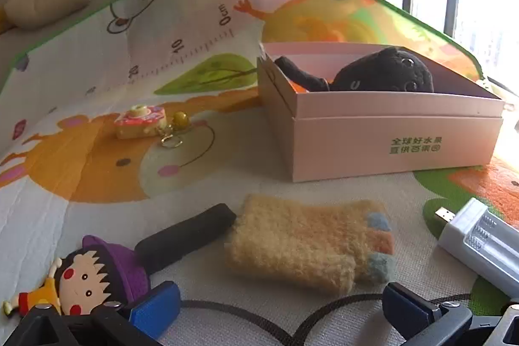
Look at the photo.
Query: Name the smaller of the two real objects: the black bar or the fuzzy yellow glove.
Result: The black bar.
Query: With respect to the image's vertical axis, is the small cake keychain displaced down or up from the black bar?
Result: Up.
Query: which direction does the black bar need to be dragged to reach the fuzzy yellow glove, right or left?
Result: Right.
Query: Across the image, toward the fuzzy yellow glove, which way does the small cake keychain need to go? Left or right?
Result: Right.
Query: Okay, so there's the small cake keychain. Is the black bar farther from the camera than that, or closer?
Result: Closer.
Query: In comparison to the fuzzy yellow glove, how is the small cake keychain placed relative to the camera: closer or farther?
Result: Farther.
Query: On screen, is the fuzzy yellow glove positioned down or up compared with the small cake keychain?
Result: Down.
